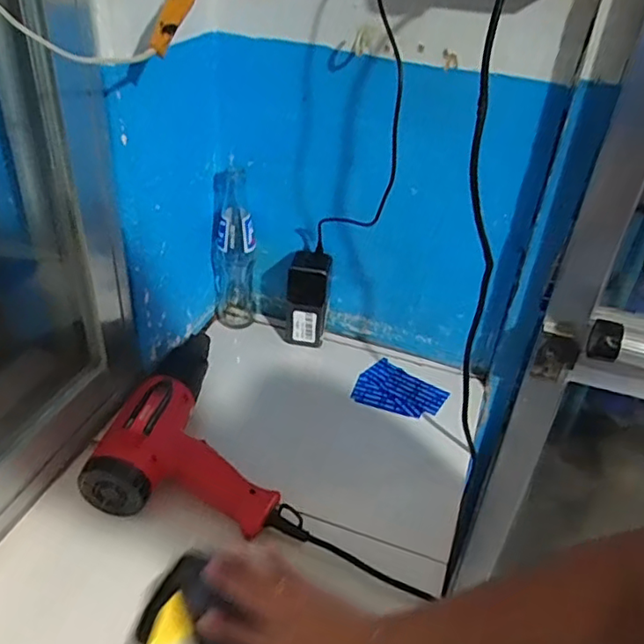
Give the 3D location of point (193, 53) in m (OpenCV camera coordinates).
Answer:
(-0.148, -0.310, 0.695)

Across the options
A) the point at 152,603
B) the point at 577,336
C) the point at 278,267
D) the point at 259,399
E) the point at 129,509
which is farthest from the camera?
the point at 278,267

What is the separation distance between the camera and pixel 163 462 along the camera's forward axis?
60.7 centimetres

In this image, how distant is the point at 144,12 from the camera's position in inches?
21.91

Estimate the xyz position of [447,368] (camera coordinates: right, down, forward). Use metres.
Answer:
(0.174, 0.064, 0.833)

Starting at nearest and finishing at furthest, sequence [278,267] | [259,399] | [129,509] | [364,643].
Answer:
[364,643], [129,509], [259,399], [278,267]

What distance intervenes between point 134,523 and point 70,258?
0.931ft

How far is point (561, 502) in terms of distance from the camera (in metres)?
1.78

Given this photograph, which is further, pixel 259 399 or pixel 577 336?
pixel 259 399

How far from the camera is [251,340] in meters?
0.84

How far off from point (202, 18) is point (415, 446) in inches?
22.10

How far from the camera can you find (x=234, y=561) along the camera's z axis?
543 millimetres

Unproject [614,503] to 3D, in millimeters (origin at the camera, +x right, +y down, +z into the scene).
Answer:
(851, 528, 1751)

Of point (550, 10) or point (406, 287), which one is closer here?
point (550, 10)

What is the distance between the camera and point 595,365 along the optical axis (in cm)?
68.6

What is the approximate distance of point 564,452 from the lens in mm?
1755

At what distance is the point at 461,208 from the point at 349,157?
149 mm

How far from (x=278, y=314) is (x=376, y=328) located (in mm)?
151

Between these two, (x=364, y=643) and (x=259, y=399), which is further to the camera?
(x=259, y=399)

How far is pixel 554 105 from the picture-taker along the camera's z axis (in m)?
0.61

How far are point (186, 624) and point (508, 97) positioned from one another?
585 millimetres

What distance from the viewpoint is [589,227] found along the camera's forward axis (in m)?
0.69

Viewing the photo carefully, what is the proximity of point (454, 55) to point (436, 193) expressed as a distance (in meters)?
0.15
